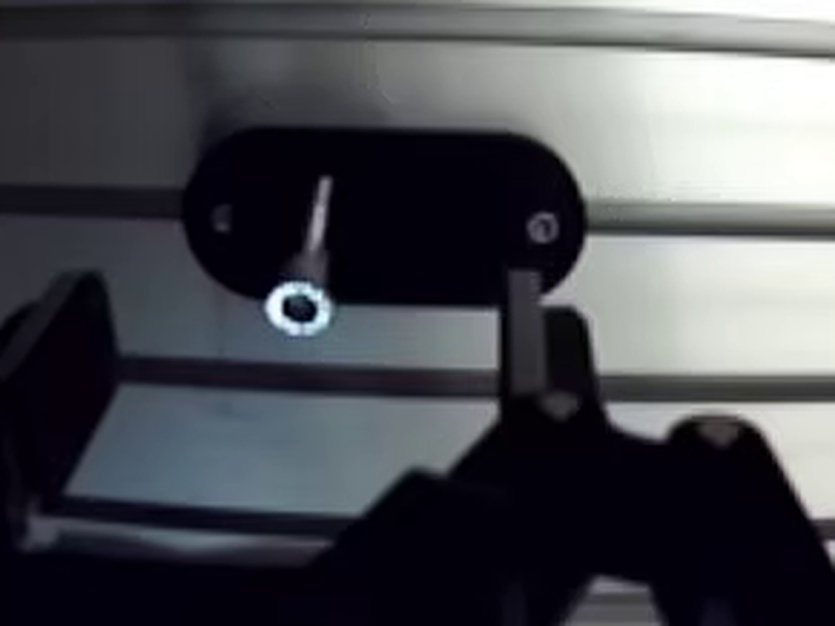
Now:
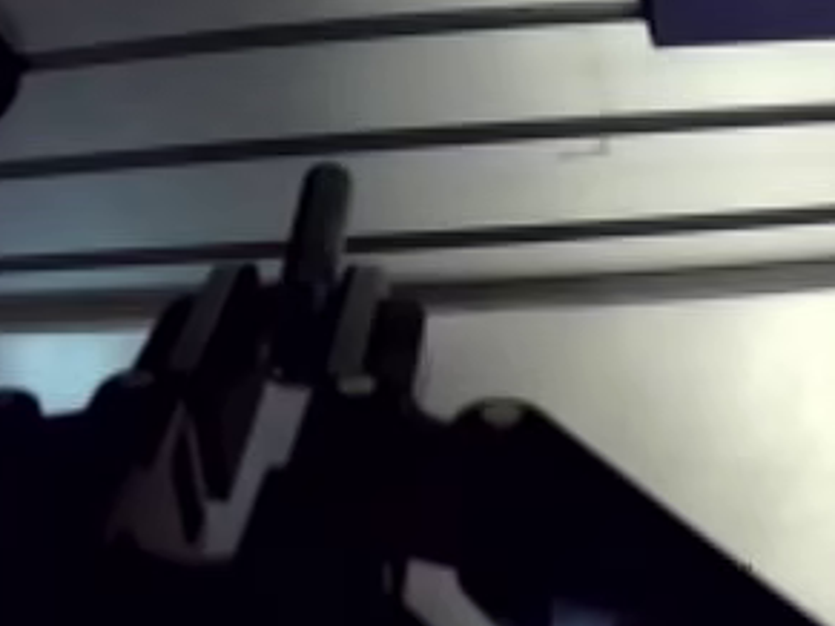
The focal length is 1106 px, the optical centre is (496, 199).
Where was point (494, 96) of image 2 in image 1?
out of view
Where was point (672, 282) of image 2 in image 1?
out of view
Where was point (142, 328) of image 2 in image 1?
out of view
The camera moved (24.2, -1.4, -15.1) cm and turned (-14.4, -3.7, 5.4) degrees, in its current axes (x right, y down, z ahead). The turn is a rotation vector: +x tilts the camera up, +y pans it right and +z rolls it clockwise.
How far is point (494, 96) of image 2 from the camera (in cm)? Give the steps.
In image 1: out of view, so can't triangulate
Depth ≈ 44.2 cm
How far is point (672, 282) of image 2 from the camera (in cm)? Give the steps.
In image 1: out of view, so can't triangulate
Depth ≈ 48.5 cm
